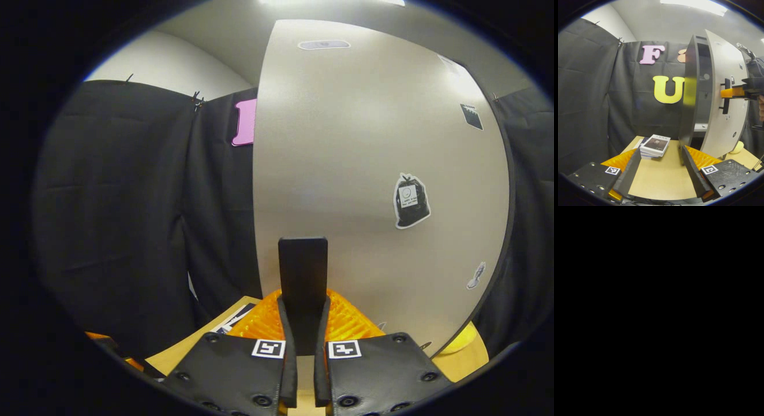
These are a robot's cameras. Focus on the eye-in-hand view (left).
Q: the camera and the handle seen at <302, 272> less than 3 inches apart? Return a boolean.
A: false
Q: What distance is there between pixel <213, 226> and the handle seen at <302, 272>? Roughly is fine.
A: ~29 inches
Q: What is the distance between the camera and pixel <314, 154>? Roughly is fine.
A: I'd estimate 6 inches.
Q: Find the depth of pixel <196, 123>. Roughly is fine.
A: Close to 30 inches.
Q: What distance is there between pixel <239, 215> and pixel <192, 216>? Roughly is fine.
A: Straight line: 9 inches.
